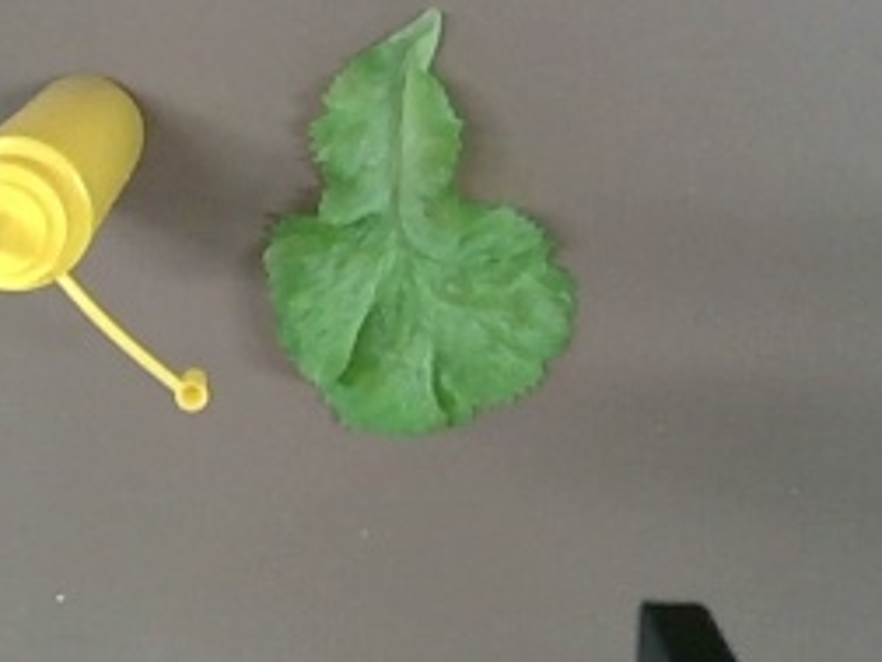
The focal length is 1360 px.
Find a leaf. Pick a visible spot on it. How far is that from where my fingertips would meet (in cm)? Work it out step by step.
Where the fingertips would meet: pixel (252, 632), depth ~ 16.4 cm
Leaf: pixel (418, 236), depth ~ 53.1 cm
Ahead = object depth - fingertip depth = 53.1 - 16.4 = 36.7 cm
Right of the fingertips ~ 4.1 cm
Down from the fingertips ~ -2.2 cm
Total distance = sqrt(ahead**2 + right**2 + down**2) = sqrt(36.7**2 + 4.1**2 + (-2.2)**2) = 37.0 cm
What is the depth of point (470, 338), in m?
0.54
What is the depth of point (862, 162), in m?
0.54
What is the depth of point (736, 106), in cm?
53.5
